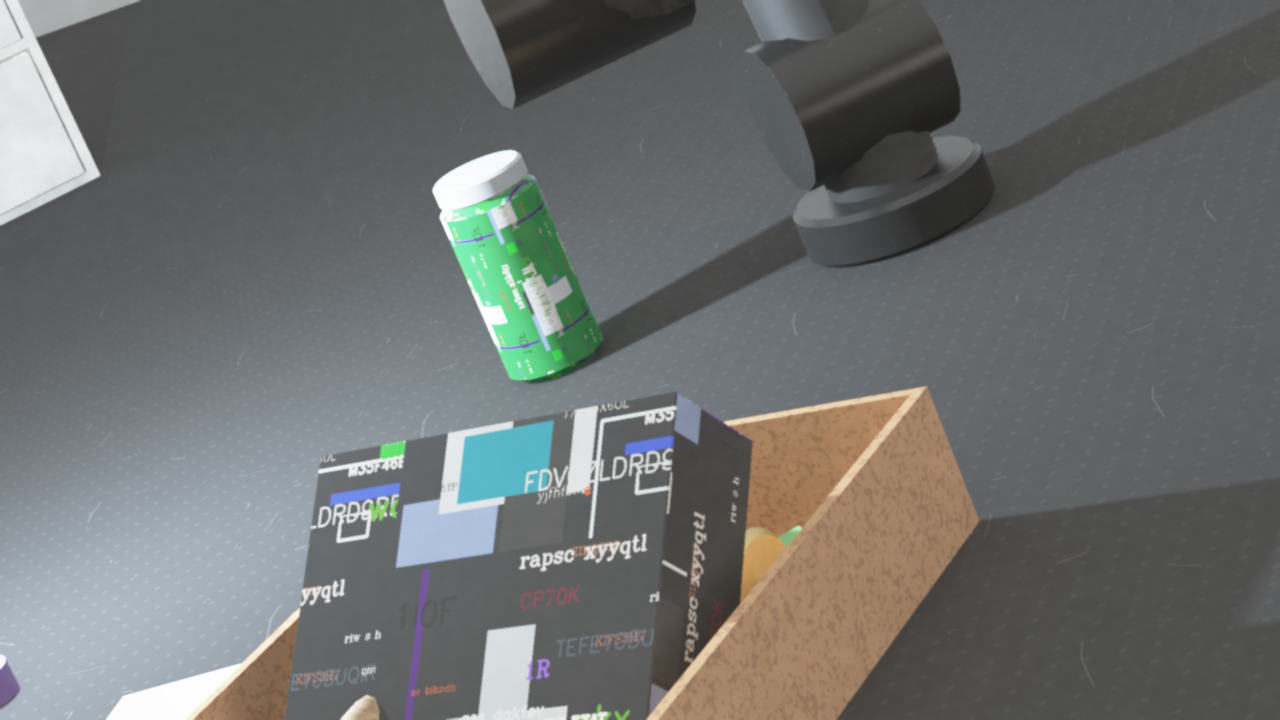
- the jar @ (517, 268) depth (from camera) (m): 1.89
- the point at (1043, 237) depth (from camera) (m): 1.80
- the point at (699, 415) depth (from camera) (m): 1.33
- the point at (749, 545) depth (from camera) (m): 1.35
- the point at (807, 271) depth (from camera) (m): 1.92
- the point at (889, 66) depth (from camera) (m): 1.86
